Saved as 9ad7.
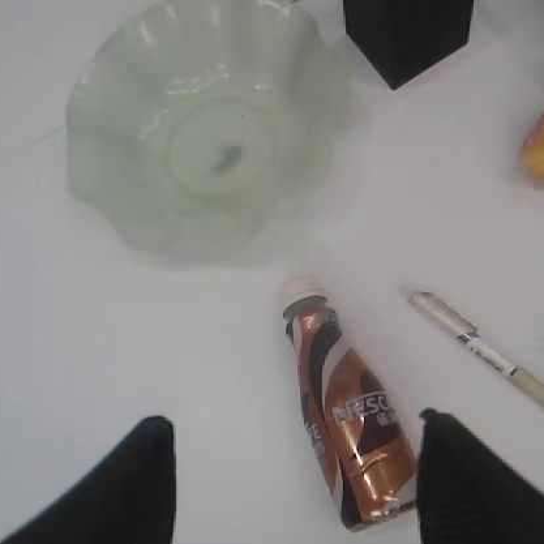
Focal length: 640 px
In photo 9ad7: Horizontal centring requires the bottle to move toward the left.
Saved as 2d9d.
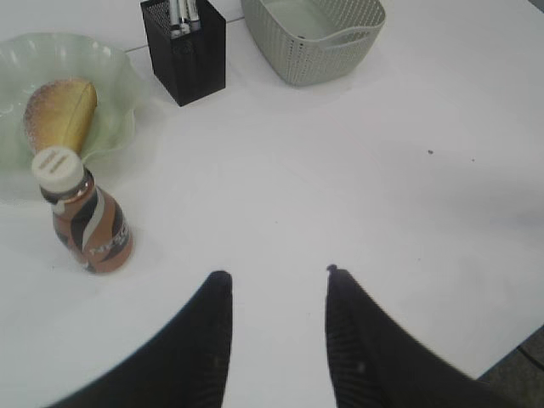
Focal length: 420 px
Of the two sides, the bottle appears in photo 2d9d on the left.
